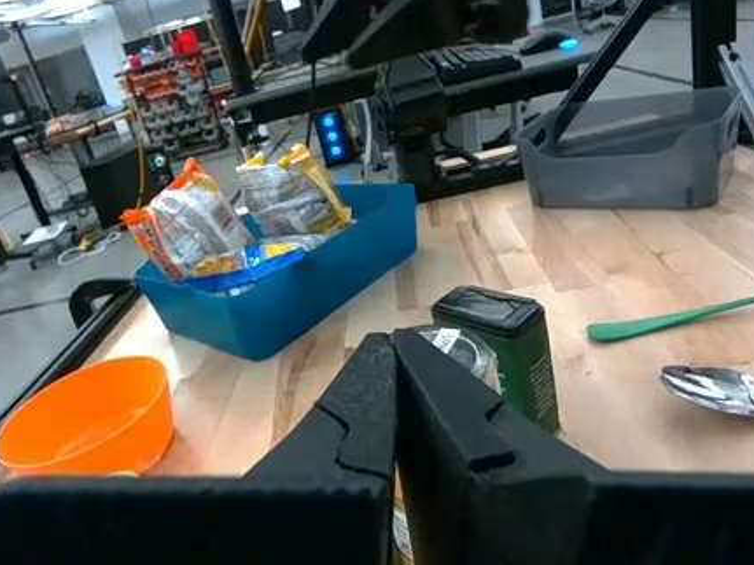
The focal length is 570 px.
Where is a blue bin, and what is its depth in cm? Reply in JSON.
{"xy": [251, 322], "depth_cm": 46.6}
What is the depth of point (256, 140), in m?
1.32
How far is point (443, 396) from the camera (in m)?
0.08
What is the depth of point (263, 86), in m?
1.32
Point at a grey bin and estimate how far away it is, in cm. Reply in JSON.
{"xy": [639, 177], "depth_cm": 54.0}
